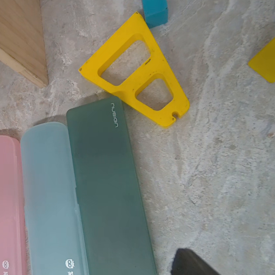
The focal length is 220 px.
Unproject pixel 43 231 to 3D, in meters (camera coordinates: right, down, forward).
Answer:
(-0.122, 0.117, 0.271)

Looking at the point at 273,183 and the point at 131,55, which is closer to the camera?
the point at 273,183

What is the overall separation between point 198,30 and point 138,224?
21.4cm

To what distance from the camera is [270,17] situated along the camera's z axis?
0.914 ft

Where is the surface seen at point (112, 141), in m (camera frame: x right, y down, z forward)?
(-0.031, 0.004, 0.258)

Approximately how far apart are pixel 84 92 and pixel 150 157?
116 millimetres

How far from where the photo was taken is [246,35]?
0.278 m

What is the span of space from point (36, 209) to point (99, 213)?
92 millimetres

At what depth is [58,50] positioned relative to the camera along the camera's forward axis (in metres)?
0.300

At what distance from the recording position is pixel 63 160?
0.915 feet

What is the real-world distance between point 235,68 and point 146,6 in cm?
11.5

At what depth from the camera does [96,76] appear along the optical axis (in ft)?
0.903

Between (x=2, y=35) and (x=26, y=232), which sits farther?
(x=26, y=232)

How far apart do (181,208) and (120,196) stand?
0.214ft

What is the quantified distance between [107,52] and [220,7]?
0.429 ft

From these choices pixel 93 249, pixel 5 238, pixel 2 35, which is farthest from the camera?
pixel 5 238

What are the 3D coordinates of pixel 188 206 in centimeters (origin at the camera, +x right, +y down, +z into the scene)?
(4.8, 6.8, 26.6)

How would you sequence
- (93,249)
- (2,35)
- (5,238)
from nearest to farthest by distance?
1. (2,35)
2. (93,249)
3. (5,238)

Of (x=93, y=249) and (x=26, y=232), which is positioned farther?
(x=26, y=232)

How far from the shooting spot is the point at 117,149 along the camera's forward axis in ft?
0.842

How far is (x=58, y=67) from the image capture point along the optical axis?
0.977 feet

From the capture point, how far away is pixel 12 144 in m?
0.280

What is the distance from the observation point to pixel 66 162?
0.279 m
